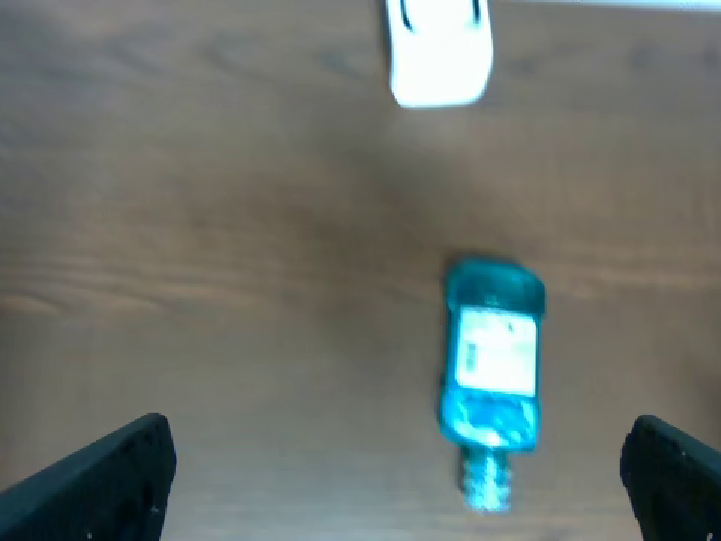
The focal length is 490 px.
1. Can you estimate how far point x=117, y=355 is from point x=158, y=126?
[A] 8 inches [B] 4 inches
A
2. Find which of point x=355, y=349 and point x=508, y=142 lies farther from the camera.
[A] point x=508, y=142 [B] point x=355, y=349
A
3. Which one is closer up, point x=509, y=424 or point x=232, y=331?
[A] point x=509, y=424 [B] point x=232, y=331
A
4. Point x=158, y=126 is how far from the camera?
[A] 12 inches [B] 17 inches [C] 26 inches
B
5. Can you tell how far point x=117, y=355 is from the camera?
[A] 15 inches [B] 26 inches [C] 48 inches
A
6. What's the depth of point x=295, y=465 in this frame?
[A] 26 inches [B] 14 inches
B
7. Work out how far point x=232, y=331 is from point x=295, y=465.
[A] 14 inches [B] 8 inches [C] 4 inches [D] 25 inches
C
